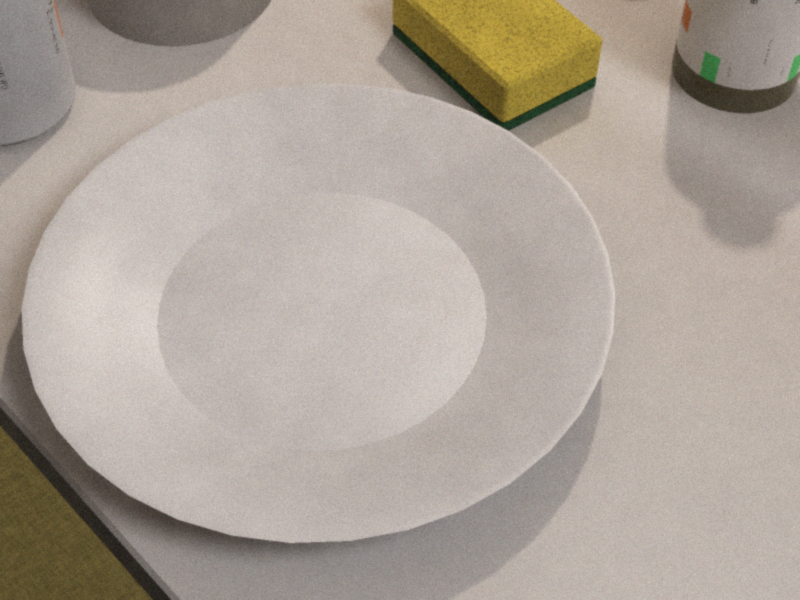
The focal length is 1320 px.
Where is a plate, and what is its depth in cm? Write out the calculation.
Pixel: (318, 312)
Edges: (22, 322), (614, 303)
Apparent size = sqrt((614 - 22)^2 + (322 - 303)^2) = 592 px
True size: about 23.3 cm
Distance from the camera = focal length * true size / apparent size = 1320 * 23.3 / 592 = 52.0 cm
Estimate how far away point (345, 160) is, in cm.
59.3
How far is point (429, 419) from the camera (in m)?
0.51
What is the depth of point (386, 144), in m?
0.59
